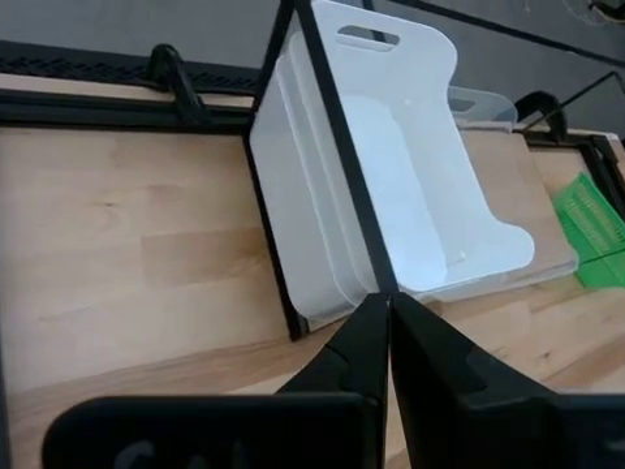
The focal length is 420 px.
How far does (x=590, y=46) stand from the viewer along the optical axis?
3.36 m

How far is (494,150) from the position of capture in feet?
1.75

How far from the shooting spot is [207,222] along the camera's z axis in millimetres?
369

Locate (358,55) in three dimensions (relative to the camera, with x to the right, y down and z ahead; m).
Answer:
(0.037, -0.142, 0.334)

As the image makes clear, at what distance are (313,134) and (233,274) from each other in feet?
0.51

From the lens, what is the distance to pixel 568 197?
57.9cm

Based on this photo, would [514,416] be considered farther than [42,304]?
No

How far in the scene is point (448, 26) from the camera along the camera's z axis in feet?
7.82

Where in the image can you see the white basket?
(383, 171)

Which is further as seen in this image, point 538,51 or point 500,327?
point 538,51

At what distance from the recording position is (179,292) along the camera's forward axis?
337 mm

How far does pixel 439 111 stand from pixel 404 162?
2.21 inches

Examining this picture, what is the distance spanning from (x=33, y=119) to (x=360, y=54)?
0.25 metres

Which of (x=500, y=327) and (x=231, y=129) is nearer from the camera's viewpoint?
(x=231, y=129)

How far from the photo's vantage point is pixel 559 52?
9.886 ft

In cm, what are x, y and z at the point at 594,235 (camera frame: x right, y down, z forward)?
(39.9, 0.1, 56.2)

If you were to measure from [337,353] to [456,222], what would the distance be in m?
0.30

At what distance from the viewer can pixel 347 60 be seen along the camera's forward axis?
0.34 m
